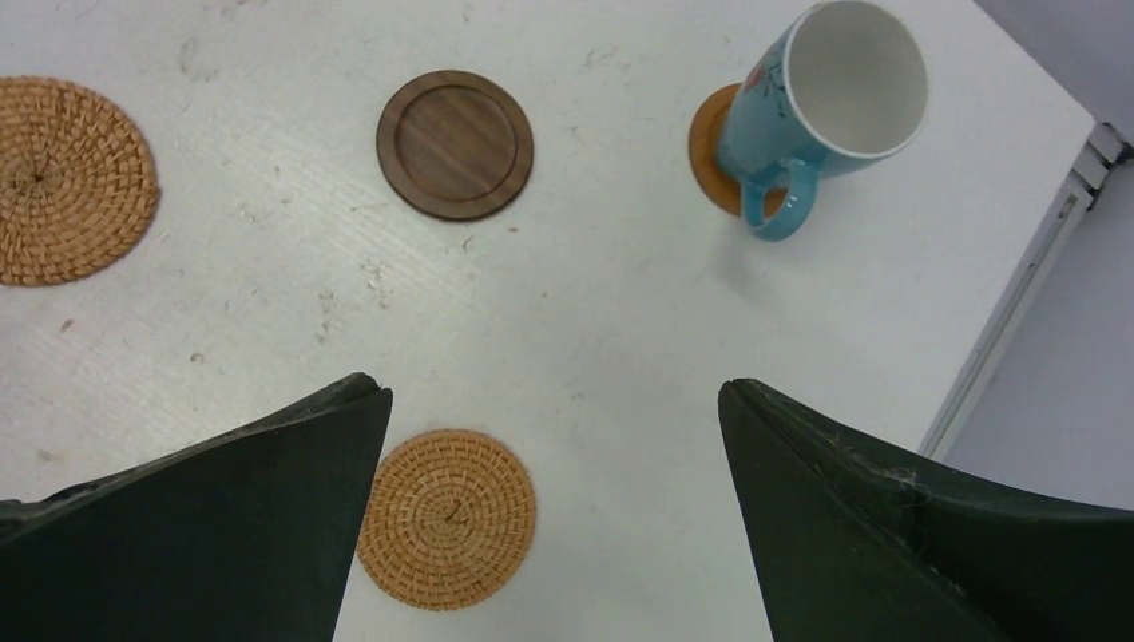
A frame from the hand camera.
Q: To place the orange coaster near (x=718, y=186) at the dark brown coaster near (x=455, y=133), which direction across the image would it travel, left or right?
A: left
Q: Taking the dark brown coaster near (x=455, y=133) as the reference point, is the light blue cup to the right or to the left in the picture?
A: right
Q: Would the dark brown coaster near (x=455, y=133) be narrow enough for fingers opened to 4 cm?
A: No.
